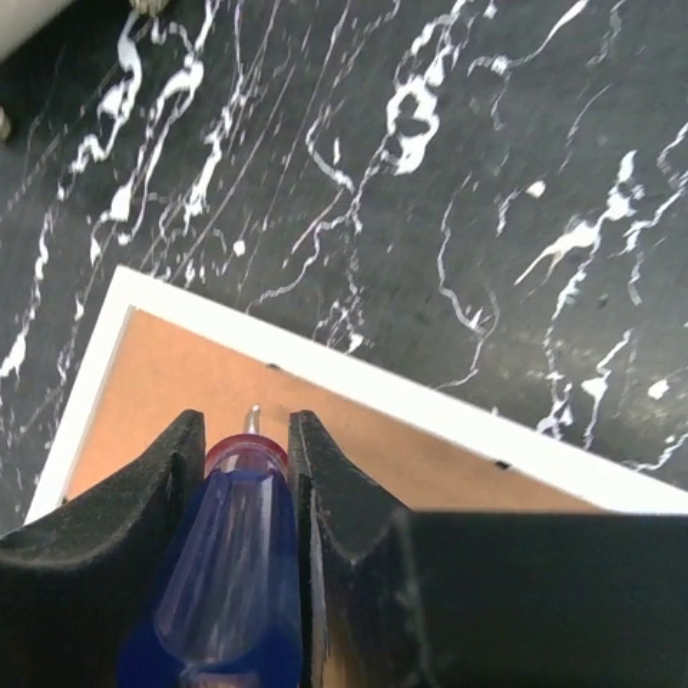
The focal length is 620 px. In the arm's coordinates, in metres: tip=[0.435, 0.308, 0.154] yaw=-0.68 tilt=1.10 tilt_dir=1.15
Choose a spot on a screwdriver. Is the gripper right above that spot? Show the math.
Screwdriver: at (215, 637)
Spot straight below the gripper: (386, 435)
Error right in the picture: about 0.021 m (measured parallel to the ground, though from here the point appears left of the landing spot)
Error up in the picture: about -0.034 m
Picture right, in the arm's axes = (cos(yaw), sin(yaw)) = (cos(-0.68), sin(-0.68)) = (0.778, -0.629)
Picture up, in the arm's axes = (-sin(yaw), cos(yaw)) = (0.629, 0.778)
Move = error right * picture right + error up * picture up = 0.021 * (0.778, -0.629) + (-0.034) * (0.629, 0.778) = (-0.005, -0.040) m
New position = tip + move = (0.435, 0.308) + (-0.005, -0.040) = (0.430, 0.268) m
Length of the move = sqrt((-0.005)^2 + (-0.040)^2) = 0.040 m
Lined up (within 0.02 m)? 0.040 >= 0.02, so no
